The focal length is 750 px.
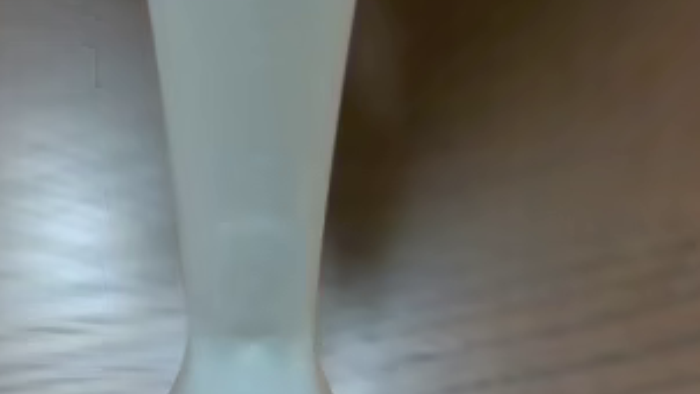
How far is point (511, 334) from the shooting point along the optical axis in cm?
11.7

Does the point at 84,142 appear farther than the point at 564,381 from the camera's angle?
No

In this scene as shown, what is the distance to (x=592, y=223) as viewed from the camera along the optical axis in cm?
10.9

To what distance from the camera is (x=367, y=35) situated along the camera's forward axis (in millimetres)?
95

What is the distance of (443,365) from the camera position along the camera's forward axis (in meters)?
0.119

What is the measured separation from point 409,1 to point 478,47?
1.0 centimetres

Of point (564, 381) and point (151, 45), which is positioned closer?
point (151, 45)

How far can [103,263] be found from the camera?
107mm

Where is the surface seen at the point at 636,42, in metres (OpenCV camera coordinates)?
(0.034, -0.018, 0.097)

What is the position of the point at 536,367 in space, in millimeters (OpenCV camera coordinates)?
(29, 27, 120)

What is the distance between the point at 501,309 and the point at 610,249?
1.7cm

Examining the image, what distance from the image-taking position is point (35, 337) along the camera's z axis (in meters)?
0.112

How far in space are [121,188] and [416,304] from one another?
0.151ft

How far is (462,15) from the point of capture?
0.094m

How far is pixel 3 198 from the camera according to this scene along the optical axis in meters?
0.101

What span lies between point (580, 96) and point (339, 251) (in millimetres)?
37

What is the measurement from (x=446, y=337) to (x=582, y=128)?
3.6 centimetres

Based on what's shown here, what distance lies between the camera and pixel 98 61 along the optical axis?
0.093 meters

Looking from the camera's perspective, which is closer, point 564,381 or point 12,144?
point 12,144

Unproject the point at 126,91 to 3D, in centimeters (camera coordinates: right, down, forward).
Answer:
(-2.9, -1.4, 9.5)
